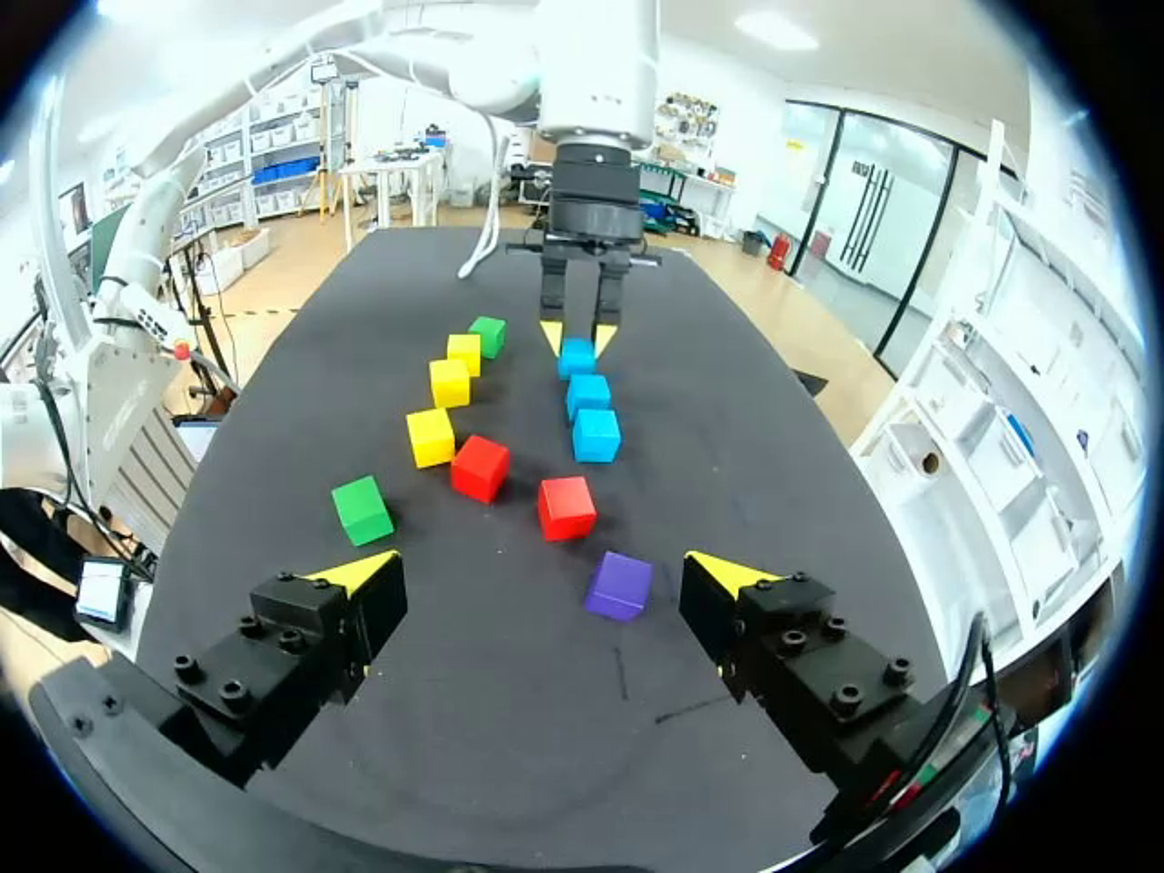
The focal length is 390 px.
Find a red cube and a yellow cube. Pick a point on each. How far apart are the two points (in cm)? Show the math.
Red cube: at (568, 513), depth ≈ 23.2 cm
Yellow cube: at (430, 428), depth ≈ 26.5 cm
Gap in the image plane ≈ 11.1 cm
Depth gap = 26.5 − 23.2 = 3.3 cm
Straight-line distance = √(gap in the image plane² + depth gap²) = √(11.1² + 3.3²) = 11.6 cm
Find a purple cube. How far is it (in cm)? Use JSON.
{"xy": [621, 590], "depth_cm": 19.8}
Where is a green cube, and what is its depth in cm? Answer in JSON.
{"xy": [366, 519], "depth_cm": 20.6}
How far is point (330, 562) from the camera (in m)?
0.207
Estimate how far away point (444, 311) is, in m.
0.440
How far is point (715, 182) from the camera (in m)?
3.673
